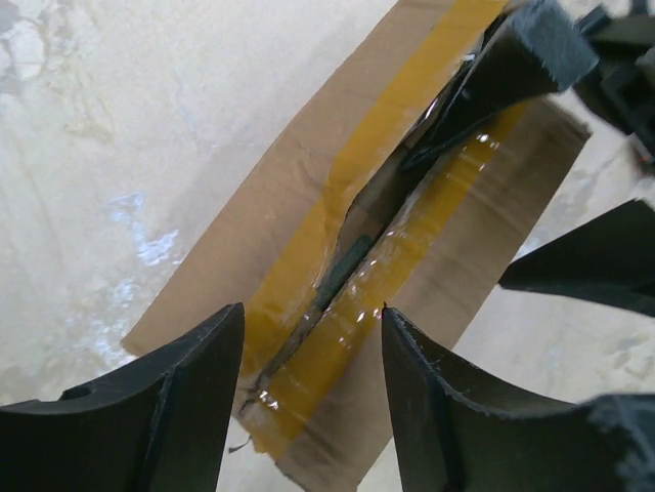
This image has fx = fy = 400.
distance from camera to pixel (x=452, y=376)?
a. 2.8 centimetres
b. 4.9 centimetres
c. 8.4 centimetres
c
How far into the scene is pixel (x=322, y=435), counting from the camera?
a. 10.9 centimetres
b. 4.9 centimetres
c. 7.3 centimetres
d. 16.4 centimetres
d
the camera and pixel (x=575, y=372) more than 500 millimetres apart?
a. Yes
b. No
b
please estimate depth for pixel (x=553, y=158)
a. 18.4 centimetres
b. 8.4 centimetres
a
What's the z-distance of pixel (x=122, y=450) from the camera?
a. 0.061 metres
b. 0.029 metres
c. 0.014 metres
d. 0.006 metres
a
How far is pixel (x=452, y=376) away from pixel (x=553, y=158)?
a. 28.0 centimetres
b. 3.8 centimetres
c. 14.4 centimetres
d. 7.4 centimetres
c
